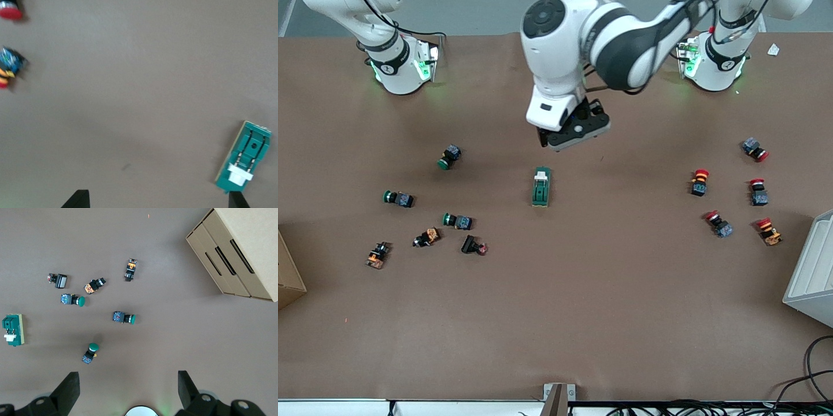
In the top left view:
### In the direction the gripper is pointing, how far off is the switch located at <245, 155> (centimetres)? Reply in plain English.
Measured along the approach axis, the fingertips are short of the switch located at <245, 155> by 20.6 cm.

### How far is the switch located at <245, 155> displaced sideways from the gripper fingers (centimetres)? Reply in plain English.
The lateral shift required before the jaws line up with the switch located at <245, 155> is 12.2 cm right.

